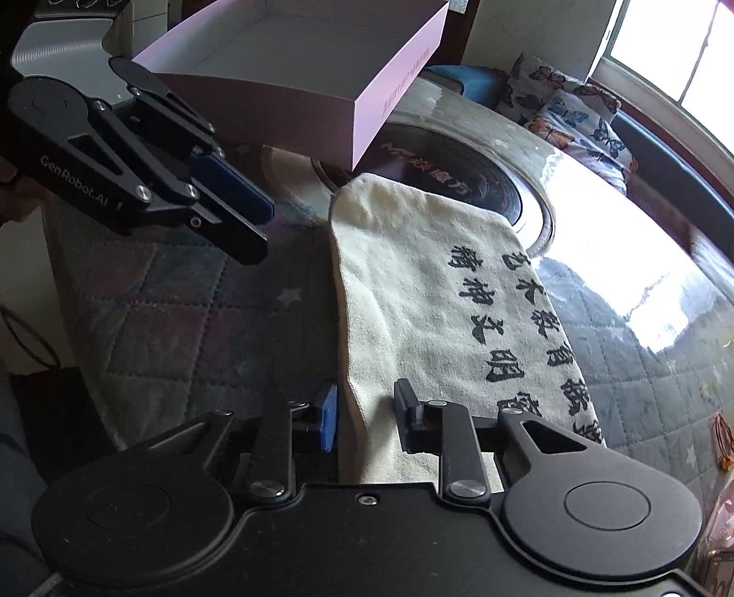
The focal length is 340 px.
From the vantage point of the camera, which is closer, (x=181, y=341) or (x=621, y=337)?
(x=181, y=341)

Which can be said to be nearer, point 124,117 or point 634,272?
point 124,117

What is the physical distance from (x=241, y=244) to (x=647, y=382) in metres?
0.336

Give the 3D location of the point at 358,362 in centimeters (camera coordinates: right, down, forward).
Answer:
(-0.3, 2.6, 15.3)

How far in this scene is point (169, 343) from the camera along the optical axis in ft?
0.598

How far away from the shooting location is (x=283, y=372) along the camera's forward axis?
0.186 m

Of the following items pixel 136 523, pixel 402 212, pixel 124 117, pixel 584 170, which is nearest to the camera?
pixel 136 523

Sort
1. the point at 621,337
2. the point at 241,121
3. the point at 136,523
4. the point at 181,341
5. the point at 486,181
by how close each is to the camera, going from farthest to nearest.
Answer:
the point at 486,181
the point at 241,121
the point at 621,337
the point at 181,341
the point at 136,523

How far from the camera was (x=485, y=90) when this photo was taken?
1413 millimetres

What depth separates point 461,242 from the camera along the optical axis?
219 mm

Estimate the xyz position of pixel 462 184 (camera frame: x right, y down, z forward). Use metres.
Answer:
(0.108, -0.134, 0.359)

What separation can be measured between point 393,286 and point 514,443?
0.129m

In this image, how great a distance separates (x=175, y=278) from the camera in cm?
21.1

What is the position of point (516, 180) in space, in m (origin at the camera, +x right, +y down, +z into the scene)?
(0.197, -0.162, 0.397)

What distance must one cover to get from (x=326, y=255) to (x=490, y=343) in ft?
0.430

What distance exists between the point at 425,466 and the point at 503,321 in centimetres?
9.7

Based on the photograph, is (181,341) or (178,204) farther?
(181,341)

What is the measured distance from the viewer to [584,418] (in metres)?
0.156

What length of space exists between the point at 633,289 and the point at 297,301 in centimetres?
36.4

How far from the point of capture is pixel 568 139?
1.292m

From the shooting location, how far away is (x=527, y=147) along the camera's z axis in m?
0.487

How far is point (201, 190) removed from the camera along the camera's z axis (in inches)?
5.10

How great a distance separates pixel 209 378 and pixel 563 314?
0.880 feet
